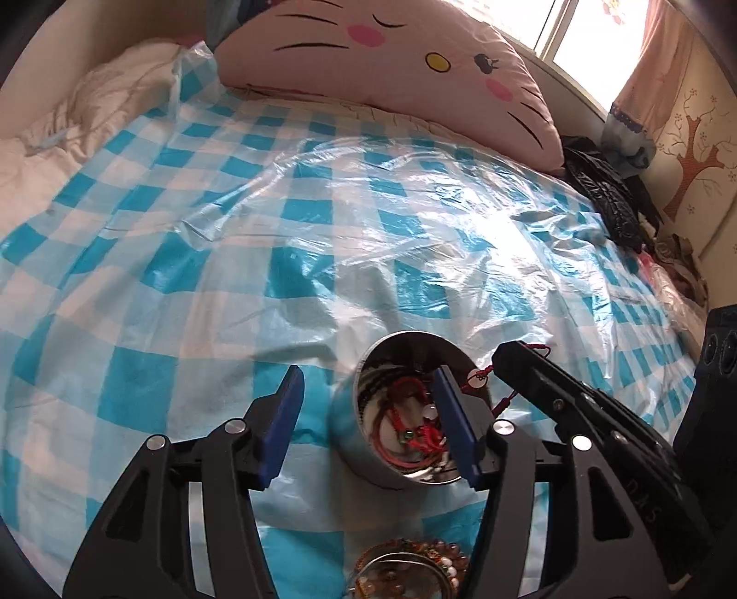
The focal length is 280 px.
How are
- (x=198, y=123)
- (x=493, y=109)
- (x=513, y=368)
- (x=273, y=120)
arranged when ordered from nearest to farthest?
(x=513, y=368) → (x=198, y=123) → (x=273, y=120) → (x=493, y=109)

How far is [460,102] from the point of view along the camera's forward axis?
1.921 ft

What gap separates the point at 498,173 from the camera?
0.587 m

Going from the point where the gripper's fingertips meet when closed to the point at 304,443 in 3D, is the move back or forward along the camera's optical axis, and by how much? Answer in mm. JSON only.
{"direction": "forward", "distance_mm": 20}

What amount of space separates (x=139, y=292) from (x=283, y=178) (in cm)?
24.1

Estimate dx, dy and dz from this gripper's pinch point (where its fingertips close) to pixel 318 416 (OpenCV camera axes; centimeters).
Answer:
(-2.9, 3.8, 3.5)

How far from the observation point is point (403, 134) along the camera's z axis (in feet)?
1.853

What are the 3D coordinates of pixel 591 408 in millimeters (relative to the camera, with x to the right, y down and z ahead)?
(90, 43, 81)

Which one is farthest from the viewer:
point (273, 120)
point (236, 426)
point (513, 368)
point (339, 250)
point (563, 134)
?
point (563, 134)

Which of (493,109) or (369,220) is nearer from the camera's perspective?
(369,220)

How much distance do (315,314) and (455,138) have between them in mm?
654

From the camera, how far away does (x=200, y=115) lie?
386 millimetres

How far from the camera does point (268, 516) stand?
0.115m

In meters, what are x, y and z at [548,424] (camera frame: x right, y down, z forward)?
(0.167, 0.114, 0.203)

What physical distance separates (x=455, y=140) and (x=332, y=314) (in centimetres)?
63.2

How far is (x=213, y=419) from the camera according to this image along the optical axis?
14.1 cm

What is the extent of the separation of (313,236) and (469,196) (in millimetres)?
316

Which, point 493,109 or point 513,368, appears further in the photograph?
point 493,109

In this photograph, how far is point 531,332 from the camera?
0.256m

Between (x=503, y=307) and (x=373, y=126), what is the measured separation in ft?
1.696

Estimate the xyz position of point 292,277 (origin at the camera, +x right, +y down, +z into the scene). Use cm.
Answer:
(-5.8, -1.8, 22.0)

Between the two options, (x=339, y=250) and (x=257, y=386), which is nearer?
(x=257, y=386)

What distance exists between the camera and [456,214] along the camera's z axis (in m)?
0.393

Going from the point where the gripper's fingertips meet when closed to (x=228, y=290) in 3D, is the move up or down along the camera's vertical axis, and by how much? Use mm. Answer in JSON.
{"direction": "up", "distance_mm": 42}

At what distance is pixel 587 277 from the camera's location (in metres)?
0.387

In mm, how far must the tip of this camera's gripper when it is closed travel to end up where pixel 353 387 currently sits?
18

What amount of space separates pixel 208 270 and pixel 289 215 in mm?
114
